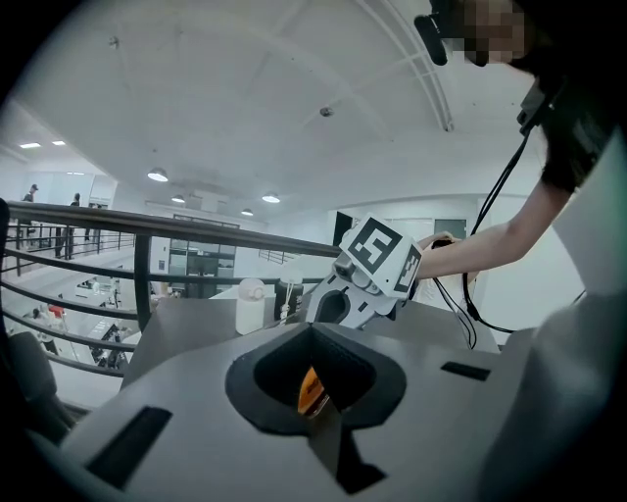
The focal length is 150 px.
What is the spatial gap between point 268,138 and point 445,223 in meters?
5.024

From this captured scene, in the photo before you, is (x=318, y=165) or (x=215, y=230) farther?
(x=318, y=165)

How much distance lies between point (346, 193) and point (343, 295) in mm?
3624

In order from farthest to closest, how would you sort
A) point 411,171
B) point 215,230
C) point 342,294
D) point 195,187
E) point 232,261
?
point 232,261 > point 195,187 > point 411,171 > point 215,230 > point 342,294

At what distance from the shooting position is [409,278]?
0.496 ft

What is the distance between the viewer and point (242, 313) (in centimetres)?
31.4

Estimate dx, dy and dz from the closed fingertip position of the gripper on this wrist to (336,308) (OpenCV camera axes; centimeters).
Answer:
(3.1, 3.5, 10.6)

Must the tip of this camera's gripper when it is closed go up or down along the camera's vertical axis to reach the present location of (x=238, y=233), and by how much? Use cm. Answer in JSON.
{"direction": "up", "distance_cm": 12.3}

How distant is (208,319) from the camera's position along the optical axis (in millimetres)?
341

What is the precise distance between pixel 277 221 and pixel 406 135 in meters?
4.979

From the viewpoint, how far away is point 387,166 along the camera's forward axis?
2.623 m

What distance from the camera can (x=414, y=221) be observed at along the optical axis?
3913 mm

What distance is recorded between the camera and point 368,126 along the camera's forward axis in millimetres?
2319

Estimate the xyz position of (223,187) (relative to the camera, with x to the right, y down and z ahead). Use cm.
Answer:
(-305.6, -221.6, 453.6)

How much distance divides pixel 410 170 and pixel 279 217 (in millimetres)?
4695

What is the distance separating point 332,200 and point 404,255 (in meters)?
3.856

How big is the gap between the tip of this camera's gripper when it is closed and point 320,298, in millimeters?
103

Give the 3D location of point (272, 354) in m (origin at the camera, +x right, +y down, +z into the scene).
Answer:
(-0.021, 0.056, 0.069)

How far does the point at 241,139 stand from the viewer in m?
2.745

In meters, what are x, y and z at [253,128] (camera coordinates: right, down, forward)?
(-1.217, -2.580, 2.488)

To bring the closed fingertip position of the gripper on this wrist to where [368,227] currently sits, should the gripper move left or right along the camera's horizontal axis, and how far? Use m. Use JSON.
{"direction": "right", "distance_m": 0.061}

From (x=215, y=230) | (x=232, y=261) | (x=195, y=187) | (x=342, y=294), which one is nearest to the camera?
(x=342, y=294)

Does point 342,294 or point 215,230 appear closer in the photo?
point 342,294

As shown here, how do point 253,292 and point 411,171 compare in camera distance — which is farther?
point 411,171

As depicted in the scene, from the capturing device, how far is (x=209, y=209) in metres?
4.899

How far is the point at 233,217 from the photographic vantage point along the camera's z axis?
5.690 meters

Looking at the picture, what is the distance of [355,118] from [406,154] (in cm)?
121.3
